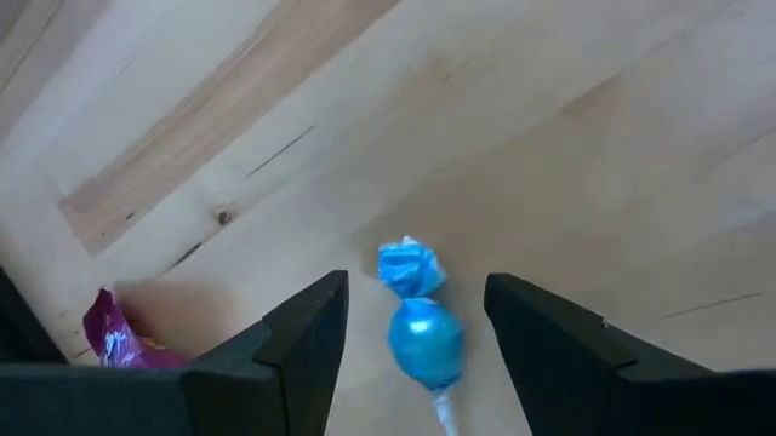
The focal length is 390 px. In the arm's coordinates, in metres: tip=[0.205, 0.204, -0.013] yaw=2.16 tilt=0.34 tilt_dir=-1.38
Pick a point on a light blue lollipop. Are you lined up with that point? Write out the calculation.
Light blue lollipop: at (417, 330)
Spot straight below the gripper: (427, 290)
Error right in the picture ≈ -0.001 m
Error up in the picture ≈ -0.008 m
Picture right, in the arm's axes = (cos(yaw), sin(yaw)) = (cos(2.16), sin(2.16)) = (-0.556, 0.831)
Picture up, in the arm's axes = (-sin(yaw), cos(yaw)) = (-0.831, -0.556)
Move = error right · picture right + error up · picture up = -0.001 · (-0.556, 0.831) + (-0.008) · (-0.831, -0.556) = (0.007, 0.004) m
Goal = tip + move = (0.205, 0.204) + (0.007, 0.004) = (0.212, 0.208) m
Length of the move = √(0.007² + 0.004²) = 0.008 m
Lined up (within 0.02 m)? 0.008 < 0.02, so yes
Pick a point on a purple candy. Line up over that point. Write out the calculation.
Purple candy: at (115, 339)
Spot straight below the gripper: (427, 290)
Error right in the picture ≈ -0.114 m
Error up in the picture ≈ -0.030 m
Picture right, in the arm's axes = (cos(yaw), sin(yaw)) = (cos(2.16), sin(2.16)) = (-0.556, 0.831)
Picture up, in the arm's axes = (-sin(yaw), cos(yaw)) = (-0.831, -0.556)
Move = error right · picture right + error up · picture up = -0.114 · (-0.556, 0.831) + (-0.030) · (-0.831, -0.556) = (0.088, -0.078) m
Goal = tip + move = (0.205, 0.204) + (0.088, -0.078) = (0.293, 0.126) m
Length of the move = √(0.088² + (-0.078)²) = 0.118 m
Lined up to begin with (within 0.02 m)? 0.118 ≥ 0.02, so no
